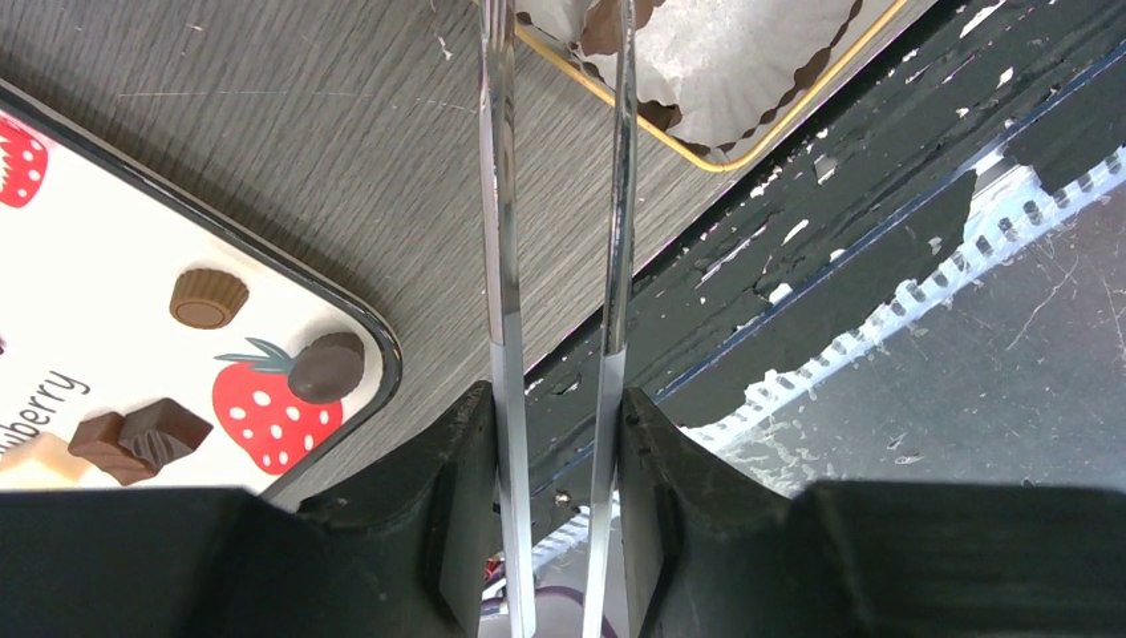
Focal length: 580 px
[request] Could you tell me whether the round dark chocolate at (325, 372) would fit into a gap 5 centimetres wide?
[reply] Yes.
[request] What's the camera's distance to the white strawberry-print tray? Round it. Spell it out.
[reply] Twenty centimetres.
